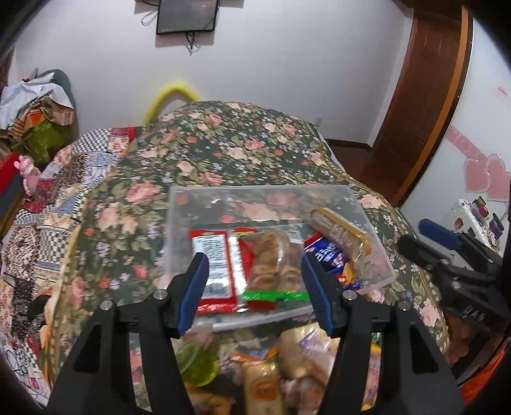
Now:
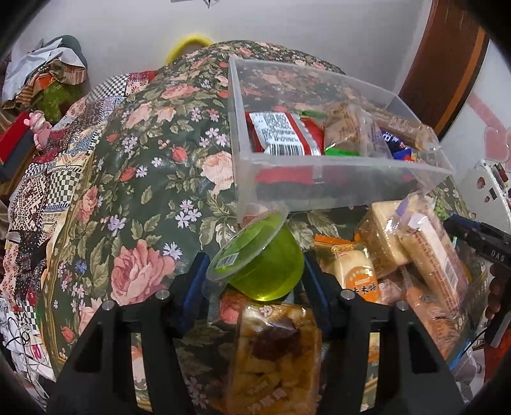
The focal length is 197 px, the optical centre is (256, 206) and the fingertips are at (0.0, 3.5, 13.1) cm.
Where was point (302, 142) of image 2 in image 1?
[229, 276]
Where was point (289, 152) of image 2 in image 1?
[215, 290]
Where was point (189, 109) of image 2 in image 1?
[147, 223]
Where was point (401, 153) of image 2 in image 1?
[333, 271]
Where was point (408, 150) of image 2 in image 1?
[341, 268]
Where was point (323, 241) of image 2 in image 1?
[238, 357]
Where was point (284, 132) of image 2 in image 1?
[216, 265]
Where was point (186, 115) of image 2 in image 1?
[145, 231]
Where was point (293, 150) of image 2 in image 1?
[219, 288]
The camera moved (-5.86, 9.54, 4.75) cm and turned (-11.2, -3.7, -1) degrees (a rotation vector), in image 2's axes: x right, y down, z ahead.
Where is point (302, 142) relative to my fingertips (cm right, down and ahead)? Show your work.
In image 1: (229, 276)
Lens distortion: too large to triangulate
Depth: about 17.0 cm
Right of the camera: about 4.2 cm
Down from the camera: about -5.8 cm
Offset = (right, down, depth) - fingertips = (4.2, -5.8, 17.0) - (0.0, 3.5, 13.1) = (4.2, -9.3, 3.9) cm
Between the fingers? no
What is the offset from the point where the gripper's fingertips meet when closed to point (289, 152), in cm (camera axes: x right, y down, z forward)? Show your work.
In image 1: (215, 290)
Lens distortion: too large to triangulate
Depth: about 16.3 cm
Right of the camera = (x - centre x) * depth / focal length = (289 - 256) * 16.3 / 197 = 2.7 cm
Down from the camera = (y - centre y) * depth / focal length = (152 - 206) * 16.3 / 197 = -4.5 cm
Offset = (right, down, depth) - fingertips = (2.7, -4.5, 16.3) - (0.0, 3.5, 13.1) = (2.7, -8.0, 3.2) cm
Between the fingers? no
